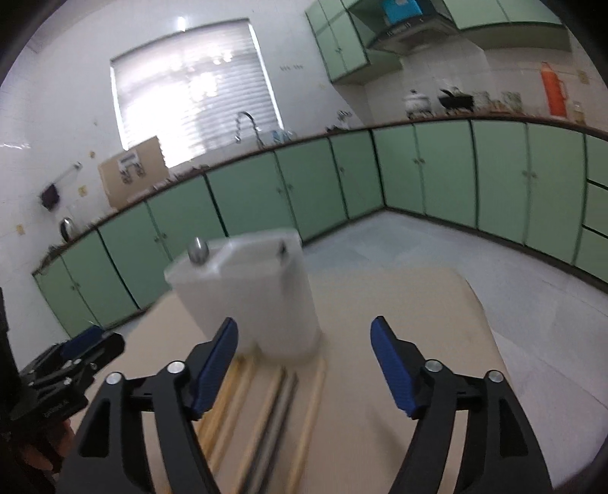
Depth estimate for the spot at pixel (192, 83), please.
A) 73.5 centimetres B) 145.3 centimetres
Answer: B
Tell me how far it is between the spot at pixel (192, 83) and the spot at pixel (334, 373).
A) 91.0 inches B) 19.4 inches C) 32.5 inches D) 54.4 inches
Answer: A
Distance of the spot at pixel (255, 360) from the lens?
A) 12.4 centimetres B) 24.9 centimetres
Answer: B
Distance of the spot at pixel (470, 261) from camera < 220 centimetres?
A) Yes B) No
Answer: A
